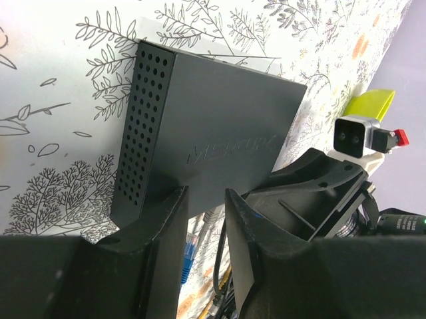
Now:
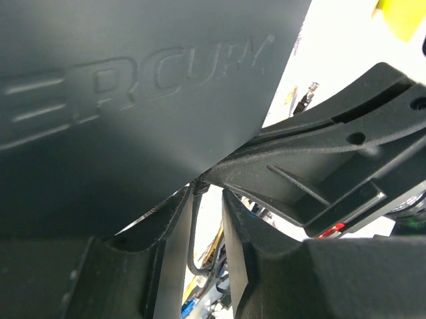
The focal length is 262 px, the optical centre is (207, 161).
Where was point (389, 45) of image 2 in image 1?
hidden
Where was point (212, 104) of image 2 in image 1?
[250, 163]
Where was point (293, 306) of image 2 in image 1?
on the gripper
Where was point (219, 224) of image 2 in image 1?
[228, 261]
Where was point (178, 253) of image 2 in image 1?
on the gripper
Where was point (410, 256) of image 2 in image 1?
on the gripper
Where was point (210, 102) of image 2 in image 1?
[250, 161]
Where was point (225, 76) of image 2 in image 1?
[257, 152]
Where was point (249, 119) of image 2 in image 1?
[262, 175]
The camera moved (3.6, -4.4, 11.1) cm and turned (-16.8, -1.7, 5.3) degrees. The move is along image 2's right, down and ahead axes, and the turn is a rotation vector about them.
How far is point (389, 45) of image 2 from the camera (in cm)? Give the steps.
Same point in image 1: hidden, so can't triangulate
Depth ≈ 47.7 cm
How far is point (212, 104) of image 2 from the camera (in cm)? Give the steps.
Same point in image 1: (250, 163)
Lens distortion: small
With the camera's turn undone = (250, 163) rotated by (16.8, 1.7, -5.3) degrees = (256, 79)
Shift in x = 256 - 212 = 44 px
Pixels from centre = 256 - 207 = 49 px
Depth = (focal length * move right - pixels from centre * move ahead) / shift = (262 * 3.6 - 49 * 11.1) / 44 = (943.2 - 543.9) / 44 = 399.3 / 44 = 9.1 cm
